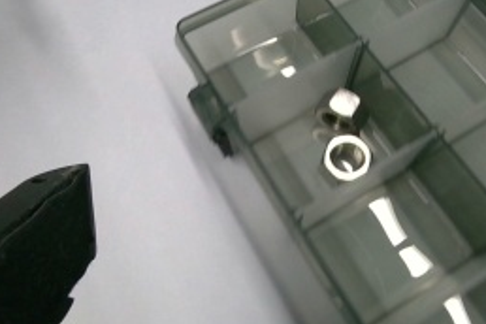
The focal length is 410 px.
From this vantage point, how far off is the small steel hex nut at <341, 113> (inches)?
around 7.1 inches
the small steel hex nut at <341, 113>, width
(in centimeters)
around 2.1 centimeters
